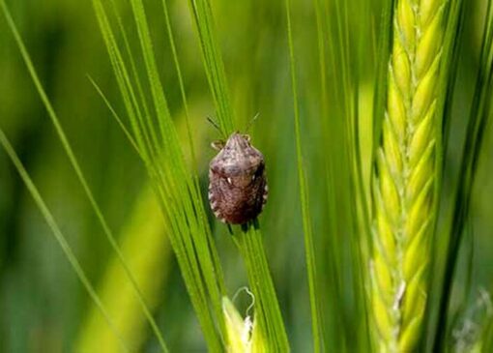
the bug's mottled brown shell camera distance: 205mm
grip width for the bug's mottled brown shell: 6mm
